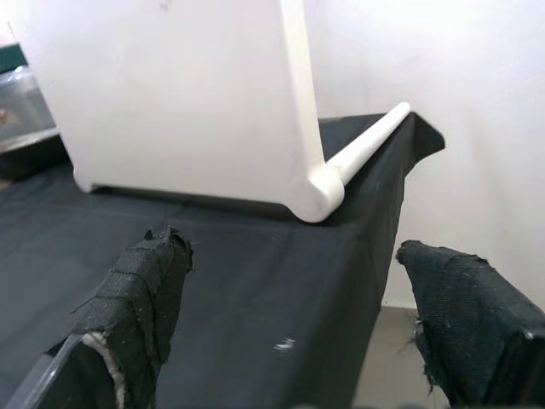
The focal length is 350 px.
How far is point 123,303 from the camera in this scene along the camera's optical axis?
6.6 centimetres

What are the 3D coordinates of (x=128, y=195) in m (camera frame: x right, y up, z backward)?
(-0.228, 0.015, -0.530)

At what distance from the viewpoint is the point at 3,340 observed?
302 millimetres

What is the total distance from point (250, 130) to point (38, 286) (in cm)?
27.8

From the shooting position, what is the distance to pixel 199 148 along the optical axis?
0.394 m

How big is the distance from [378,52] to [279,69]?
463mm

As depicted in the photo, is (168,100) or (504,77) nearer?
(168,100)

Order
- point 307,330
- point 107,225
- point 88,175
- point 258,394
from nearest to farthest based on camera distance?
point 258,394 < point 307,330 < point 107,225 < point 88,175

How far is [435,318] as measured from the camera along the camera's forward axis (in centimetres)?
8.6

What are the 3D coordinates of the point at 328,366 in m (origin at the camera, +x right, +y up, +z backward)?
(0.035, -0.111, -0.240)

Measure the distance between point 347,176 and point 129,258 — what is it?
29.9 centimetres

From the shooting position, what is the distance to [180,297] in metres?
0.094

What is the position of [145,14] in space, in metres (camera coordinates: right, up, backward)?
(-0.134, 0.194, -0.349)

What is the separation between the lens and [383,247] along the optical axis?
37.3 centimetres

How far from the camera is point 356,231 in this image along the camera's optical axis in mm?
323

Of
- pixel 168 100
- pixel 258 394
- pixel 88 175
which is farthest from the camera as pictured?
pixel 88 175

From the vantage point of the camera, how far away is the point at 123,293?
2.67 inches

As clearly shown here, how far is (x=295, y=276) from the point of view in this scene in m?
0.291

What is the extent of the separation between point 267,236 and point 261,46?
6.89 inches

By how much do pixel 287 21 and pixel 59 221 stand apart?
0.429 metres

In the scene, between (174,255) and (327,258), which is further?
(327,258)

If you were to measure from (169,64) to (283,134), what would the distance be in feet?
0.493

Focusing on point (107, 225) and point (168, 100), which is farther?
point (107, 225)
